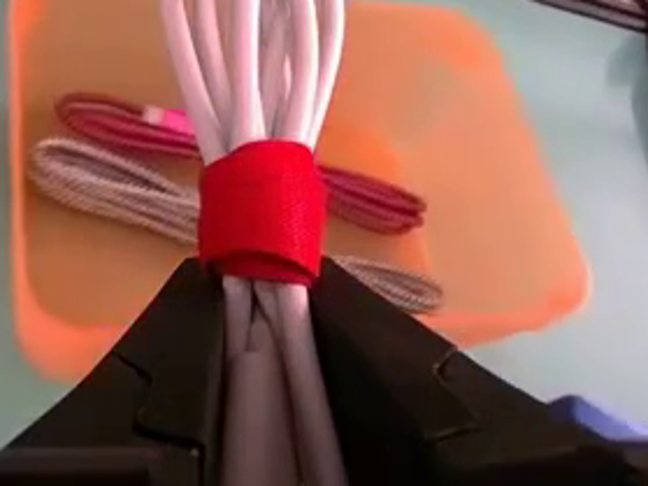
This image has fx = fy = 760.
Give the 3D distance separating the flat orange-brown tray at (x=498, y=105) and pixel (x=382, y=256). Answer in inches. Around 2.8 inches.
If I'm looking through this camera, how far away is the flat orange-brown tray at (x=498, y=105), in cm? 28.9 centimeters from the camera.
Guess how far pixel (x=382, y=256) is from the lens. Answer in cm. About 30.7 centimeters.
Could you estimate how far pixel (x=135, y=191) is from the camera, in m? About 0.262 meters from the camera.
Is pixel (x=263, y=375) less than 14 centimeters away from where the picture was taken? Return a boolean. True
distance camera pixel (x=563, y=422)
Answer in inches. Pixel (x=563, y=422) sits about 2.7 inches away.
